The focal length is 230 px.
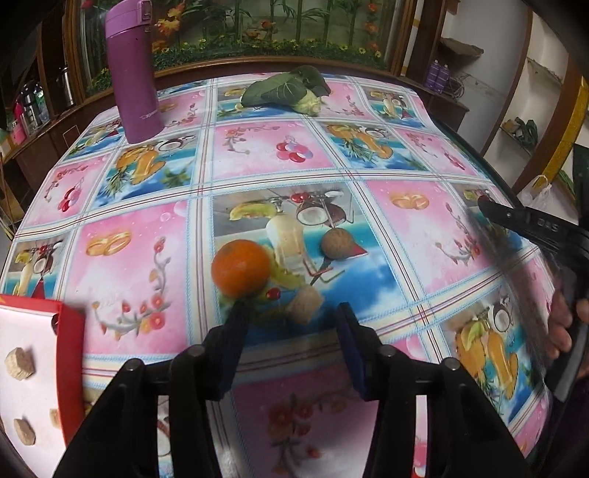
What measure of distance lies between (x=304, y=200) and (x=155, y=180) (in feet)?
0.506

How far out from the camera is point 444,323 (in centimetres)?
13.6

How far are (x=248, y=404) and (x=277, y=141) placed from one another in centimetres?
26.1

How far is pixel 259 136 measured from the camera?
25.5 cm

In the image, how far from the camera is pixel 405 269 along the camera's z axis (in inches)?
6.33

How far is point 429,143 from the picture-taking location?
32.0 cm

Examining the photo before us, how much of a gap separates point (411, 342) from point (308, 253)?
0.315ft

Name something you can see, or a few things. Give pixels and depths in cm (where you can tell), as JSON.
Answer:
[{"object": "purple flask", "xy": [133, 70]}, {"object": "tan chunk", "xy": [304, 304], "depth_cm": 12.2}, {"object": "leafy green vegetable", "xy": [285, 90], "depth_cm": 28.4}, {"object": "brown round fruit", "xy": [336, 245], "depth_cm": 14.7}, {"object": "red tray", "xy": [68, 338]}, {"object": "orange", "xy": [241, 267], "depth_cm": 11.9}]

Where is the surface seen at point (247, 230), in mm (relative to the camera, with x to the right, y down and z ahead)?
(-34, -14, 169)

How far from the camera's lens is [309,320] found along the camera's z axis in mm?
133

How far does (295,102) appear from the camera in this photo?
29.4cm

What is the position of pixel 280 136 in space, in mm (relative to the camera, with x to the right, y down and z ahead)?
(-15, -140, 258)

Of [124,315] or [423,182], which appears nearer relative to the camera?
[124,315]

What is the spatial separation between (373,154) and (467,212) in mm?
142

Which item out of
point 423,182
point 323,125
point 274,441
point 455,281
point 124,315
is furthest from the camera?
point 323,125

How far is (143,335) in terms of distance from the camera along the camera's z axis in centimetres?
11.5

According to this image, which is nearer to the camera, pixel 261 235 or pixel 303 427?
pixel 303 427

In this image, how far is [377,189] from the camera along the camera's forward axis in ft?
0.698
